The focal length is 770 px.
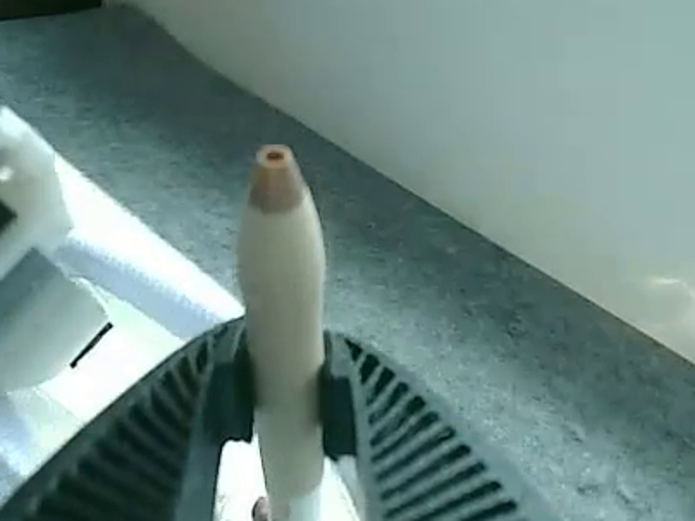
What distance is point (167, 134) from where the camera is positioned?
55.2 cm

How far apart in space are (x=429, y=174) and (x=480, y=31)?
109mm

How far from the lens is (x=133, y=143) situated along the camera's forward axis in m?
0.54

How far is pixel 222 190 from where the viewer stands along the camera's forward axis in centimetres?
51.0

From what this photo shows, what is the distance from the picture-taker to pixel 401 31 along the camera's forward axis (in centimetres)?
50.9

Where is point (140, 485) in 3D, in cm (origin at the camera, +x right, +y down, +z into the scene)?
(-2.4, 2.6, 9.2)

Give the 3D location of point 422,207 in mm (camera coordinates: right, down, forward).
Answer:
(52, -37, 540)

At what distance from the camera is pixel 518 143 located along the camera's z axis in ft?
1.59

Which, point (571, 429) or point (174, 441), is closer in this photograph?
point (174, 441)

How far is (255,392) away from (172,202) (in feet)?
1.25

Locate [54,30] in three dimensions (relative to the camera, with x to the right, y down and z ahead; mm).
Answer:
(-254, -199, 655)

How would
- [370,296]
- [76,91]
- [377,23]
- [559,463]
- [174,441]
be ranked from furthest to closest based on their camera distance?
[76,91], [377,23], [370,296], [559,463], [174,441]

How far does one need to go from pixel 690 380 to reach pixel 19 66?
51.9 cm

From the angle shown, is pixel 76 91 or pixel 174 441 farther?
pixel 76 91

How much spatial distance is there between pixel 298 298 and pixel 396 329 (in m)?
0.33

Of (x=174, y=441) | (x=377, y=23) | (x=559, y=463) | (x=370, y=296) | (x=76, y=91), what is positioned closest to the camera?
(x=174, y=441)

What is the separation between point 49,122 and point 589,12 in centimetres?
36.2

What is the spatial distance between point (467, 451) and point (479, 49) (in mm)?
414

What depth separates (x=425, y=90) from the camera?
514mm

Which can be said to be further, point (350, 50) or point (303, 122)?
point (303, 122)

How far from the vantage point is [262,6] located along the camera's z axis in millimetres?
584

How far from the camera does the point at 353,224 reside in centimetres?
50.7

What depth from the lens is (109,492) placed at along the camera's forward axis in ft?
0.30
